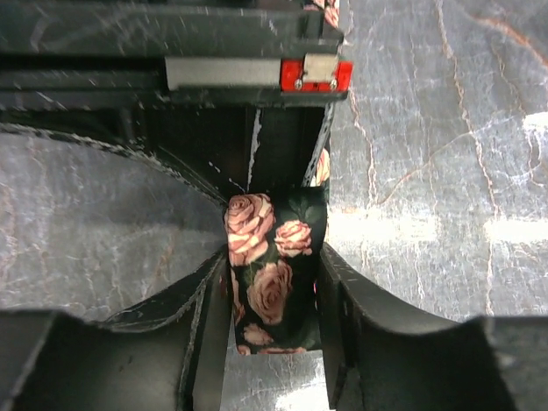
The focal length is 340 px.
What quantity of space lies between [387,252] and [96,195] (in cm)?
15.2

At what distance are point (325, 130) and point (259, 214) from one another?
1.54 inches

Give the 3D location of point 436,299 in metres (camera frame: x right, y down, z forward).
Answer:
(0.085, 0.049, 0.178)

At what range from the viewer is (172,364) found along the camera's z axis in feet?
0.208

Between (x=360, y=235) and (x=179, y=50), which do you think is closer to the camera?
(x=179, y=50)

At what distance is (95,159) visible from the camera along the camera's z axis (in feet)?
0.581

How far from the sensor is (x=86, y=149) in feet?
0.584

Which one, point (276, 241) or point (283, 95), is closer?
point (283, 95)

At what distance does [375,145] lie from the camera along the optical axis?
19.4 centimetres

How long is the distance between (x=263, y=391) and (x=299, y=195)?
0.317ft

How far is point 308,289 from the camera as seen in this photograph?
132 millimetres

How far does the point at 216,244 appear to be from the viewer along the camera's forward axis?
17.4cm

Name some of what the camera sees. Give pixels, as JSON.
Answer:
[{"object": "tie", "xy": [274, 290]}]

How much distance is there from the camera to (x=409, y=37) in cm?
21.2

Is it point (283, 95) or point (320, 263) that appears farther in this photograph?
point (320, 263)

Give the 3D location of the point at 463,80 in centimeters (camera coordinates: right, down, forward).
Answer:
(11.7, -7.7, 20.9)

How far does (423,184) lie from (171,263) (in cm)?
14.2

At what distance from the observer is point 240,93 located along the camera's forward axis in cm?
9.0
